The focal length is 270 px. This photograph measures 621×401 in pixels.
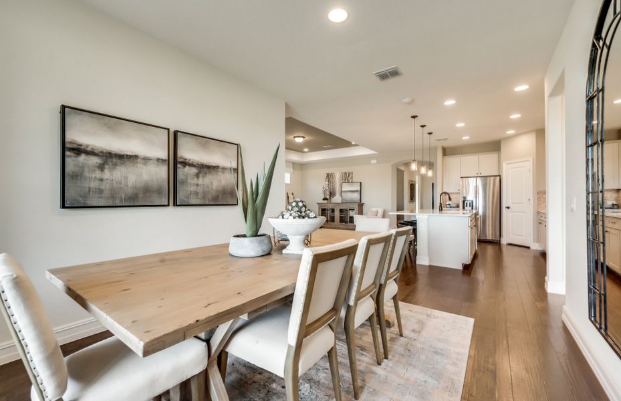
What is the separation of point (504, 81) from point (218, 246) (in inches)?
151

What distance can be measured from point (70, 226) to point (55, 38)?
138 centimetres

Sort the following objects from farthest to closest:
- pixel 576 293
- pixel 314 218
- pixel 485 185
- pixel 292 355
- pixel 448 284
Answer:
pixel 485 185
pixel 448 284
pixel 576 293
pixel 314 218
pixel 292 355

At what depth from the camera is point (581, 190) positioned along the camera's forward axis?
73.0 inches

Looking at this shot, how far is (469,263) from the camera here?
13.8ft

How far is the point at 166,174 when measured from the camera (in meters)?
2.54

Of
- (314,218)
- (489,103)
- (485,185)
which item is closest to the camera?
(314,218)

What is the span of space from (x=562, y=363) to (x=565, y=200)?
1322 millimetres

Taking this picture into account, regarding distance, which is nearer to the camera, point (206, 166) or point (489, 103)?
point (206, 166)

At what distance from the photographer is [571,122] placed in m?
2.04

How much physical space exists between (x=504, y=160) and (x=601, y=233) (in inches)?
228

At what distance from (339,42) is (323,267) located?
7.57 ft

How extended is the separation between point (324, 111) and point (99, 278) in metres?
3.92

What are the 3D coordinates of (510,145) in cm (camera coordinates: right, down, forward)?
(467, -129, 626)

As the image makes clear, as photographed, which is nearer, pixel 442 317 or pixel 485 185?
pixel 442 317

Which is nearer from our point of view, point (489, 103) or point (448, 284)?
point (448, 284)

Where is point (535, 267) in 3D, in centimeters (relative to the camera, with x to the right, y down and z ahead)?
(356, 106, 423)

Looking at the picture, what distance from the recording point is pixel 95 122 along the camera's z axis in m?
2.11

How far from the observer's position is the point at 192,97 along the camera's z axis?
281cm

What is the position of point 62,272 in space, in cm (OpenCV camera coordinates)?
(-119, 35, 129)

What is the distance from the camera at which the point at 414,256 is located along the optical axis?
15.9 feet

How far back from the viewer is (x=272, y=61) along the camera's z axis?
2.89 metres

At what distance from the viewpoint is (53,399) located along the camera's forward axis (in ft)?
2.65
